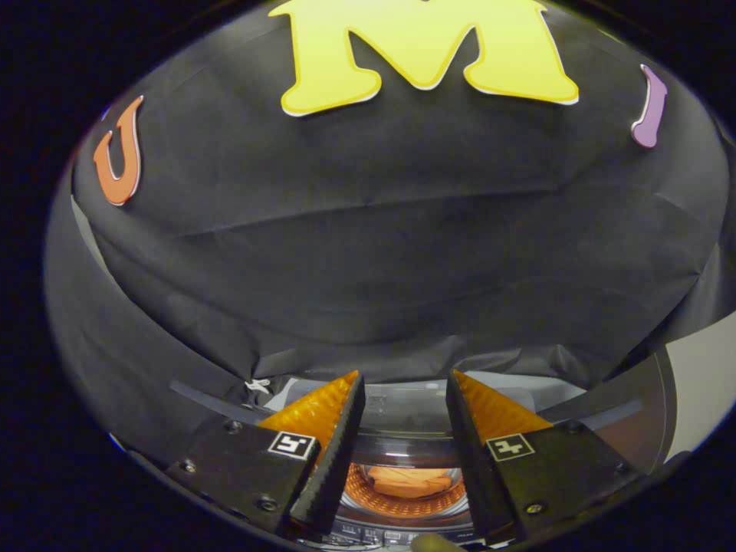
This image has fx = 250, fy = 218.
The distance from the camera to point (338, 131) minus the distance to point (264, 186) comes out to -0.054 m.
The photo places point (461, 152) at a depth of 0.246 m.
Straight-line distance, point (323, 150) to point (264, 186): 0.099 m.
